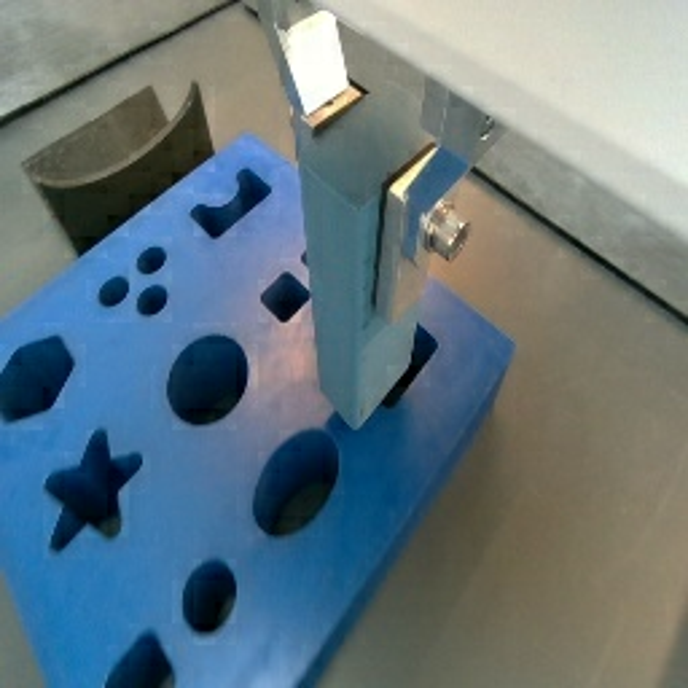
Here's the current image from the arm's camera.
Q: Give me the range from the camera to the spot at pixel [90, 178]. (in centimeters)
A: Looks like 28.6 cm.
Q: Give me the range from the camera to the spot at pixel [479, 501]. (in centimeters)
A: Looks like 23.6 cm.
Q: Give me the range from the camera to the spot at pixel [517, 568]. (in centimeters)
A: Looks like 21.9 cm.
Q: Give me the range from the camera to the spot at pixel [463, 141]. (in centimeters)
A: Looks like 9.8 cm.
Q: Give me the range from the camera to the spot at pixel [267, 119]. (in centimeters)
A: Looks like 41.2 cm.
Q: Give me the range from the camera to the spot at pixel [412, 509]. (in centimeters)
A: Looks like 18.6 cm.
